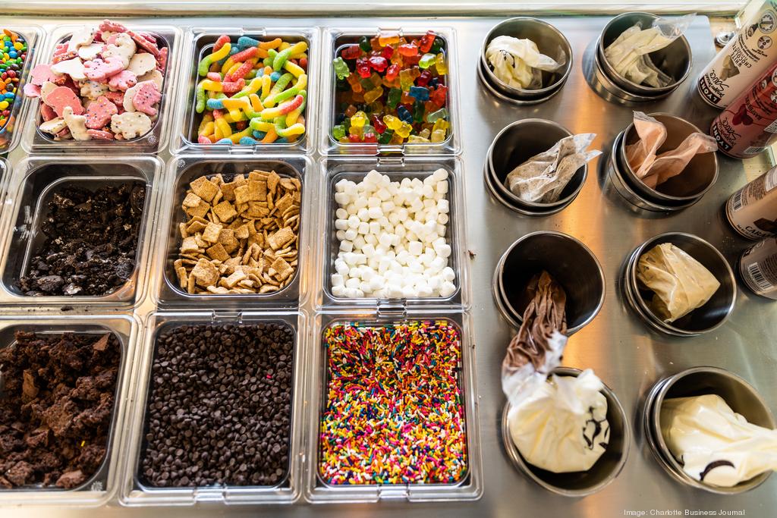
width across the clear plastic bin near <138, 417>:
0.172 meters
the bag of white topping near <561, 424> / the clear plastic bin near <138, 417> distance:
0.393 meters
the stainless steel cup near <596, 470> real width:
0.106 meters
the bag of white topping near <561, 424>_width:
0.094 meters
